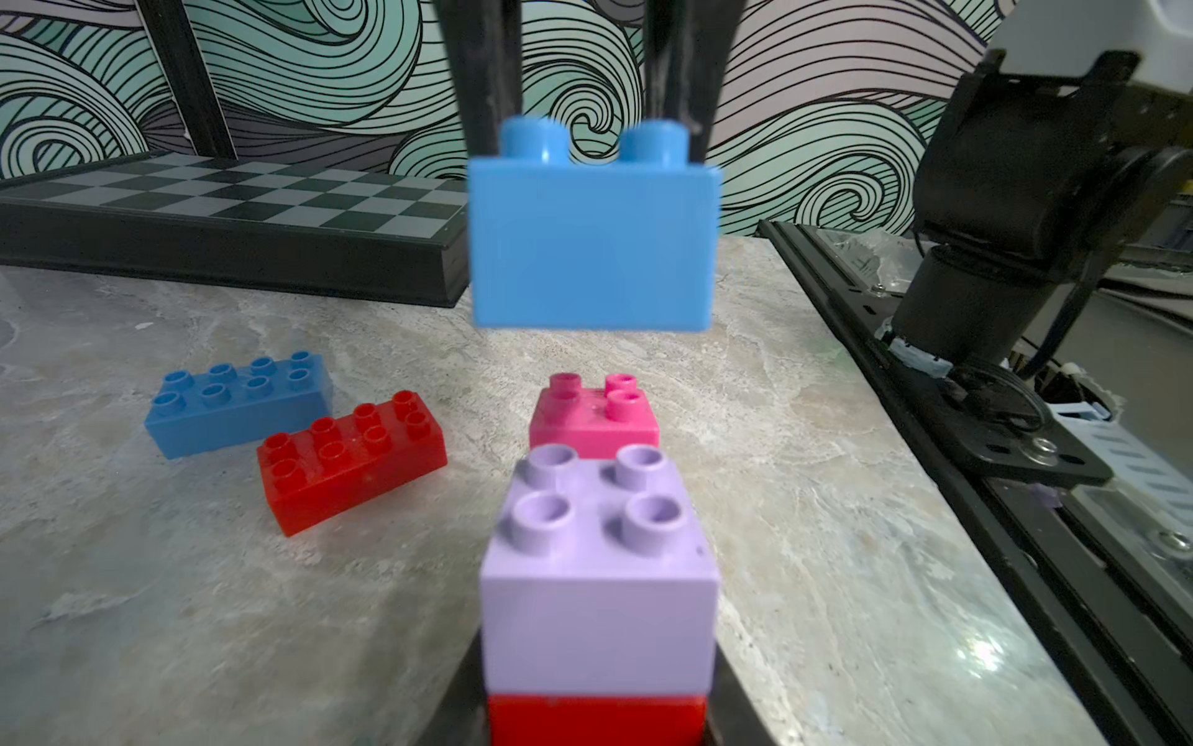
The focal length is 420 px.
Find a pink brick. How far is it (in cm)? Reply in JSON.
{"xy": [598, 421], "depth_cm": 9.0}
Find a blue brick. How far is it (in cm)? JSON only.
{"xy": [230, 405], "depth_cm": 18.1}
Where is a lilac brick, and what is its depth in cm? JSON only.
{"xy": [631, 532], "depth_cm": 5.6}
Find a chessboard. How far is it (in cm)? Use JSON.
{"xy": [304, 229], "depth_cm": 28.8}
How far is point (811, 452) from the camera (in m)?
0.212
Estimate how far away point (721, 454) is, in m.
0.206
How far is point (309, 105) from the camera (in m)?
0.531
